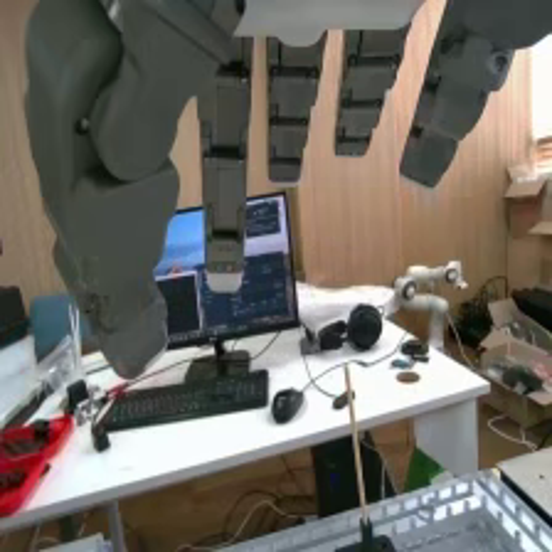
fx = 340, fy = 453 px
Does the mouse at (287, 405) sit beyond the 1000 millimetres mark from the camera? -> No.
How far off is pixel (250, 255) from whoever took this picture in mm? -> 1031
What's the depth of the keyboard at (186, 402) in this frame in mm? -> 872
Which lies at a shorter distance from the camera: pixel (28, 434) or pixel (57, 363)? -> pixel (28, 434)
Please tell me the depth of pixel (117, 521) as seen from the camera. Report lengths in mm. -> 1344
